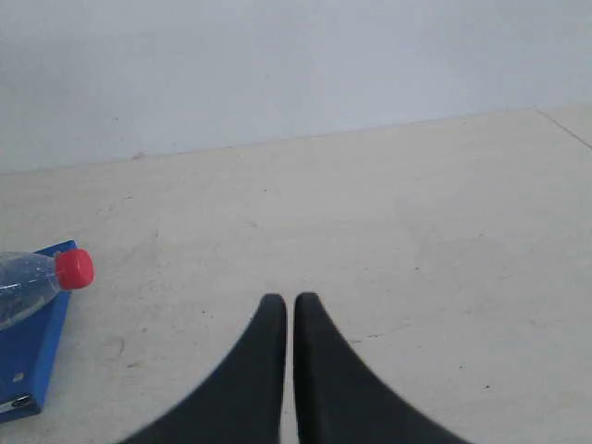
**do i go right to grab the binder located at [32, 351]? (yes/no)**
no

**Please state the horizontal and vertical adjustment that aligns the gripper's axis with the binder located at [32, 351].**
left 195 millimetres, then down 154 millimetres

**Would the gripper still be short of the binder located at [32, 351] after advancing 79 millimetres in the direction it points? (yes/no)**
yes

